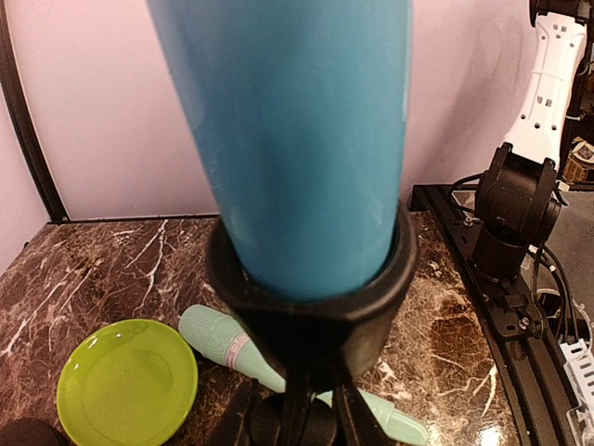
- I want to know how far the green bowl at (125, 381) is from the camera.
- Somewhere near 9.9 inches.
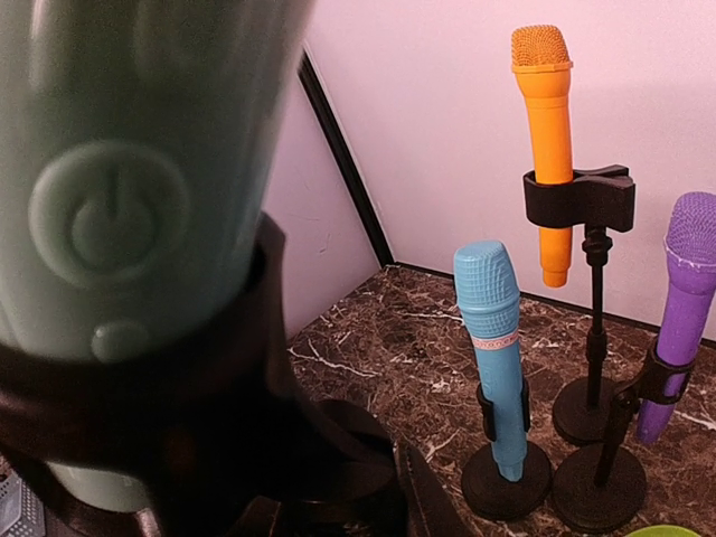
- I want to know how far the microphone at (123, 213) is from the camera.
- Somewhere near 1.6 inches.
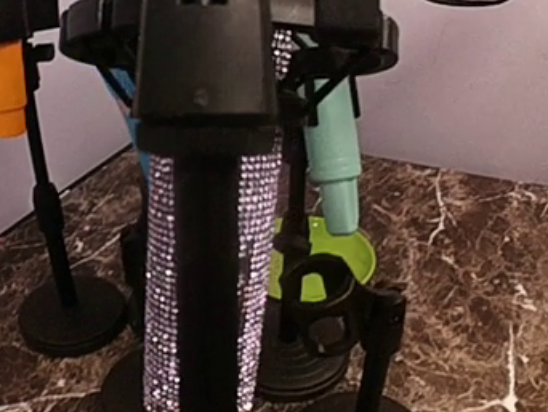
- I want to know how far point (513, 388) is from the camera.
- Somewhere near 17.3 inches.
